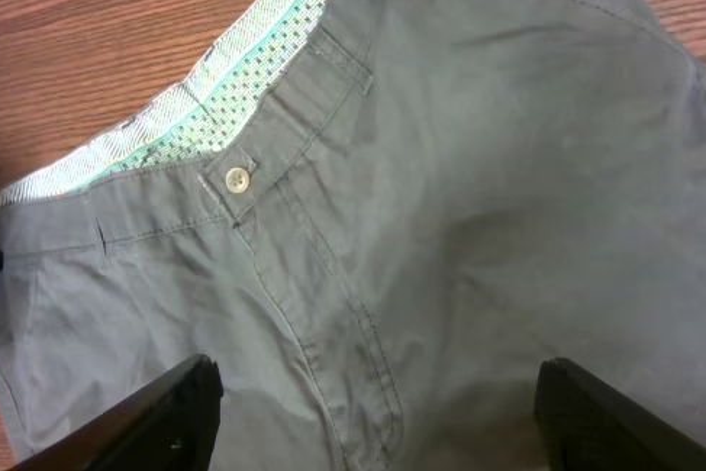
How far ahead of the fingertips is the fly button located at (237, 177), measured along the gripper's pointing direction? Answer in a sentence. Measured along the approach axis, the fingertips are short of the fly button located at (237, 177) by 0.185 m.
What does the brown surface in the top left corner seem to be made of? It seems to be made of wood, or something with a wood-grain finish.
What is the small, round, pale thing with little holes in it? It is a button.
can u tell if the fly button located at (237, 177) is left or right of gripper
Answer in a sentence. In the photo, the fly button located at (237, 177) is found to the left of the gripper.
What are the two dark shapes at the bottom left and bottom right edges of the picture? They look like the black fingers of the gripper.
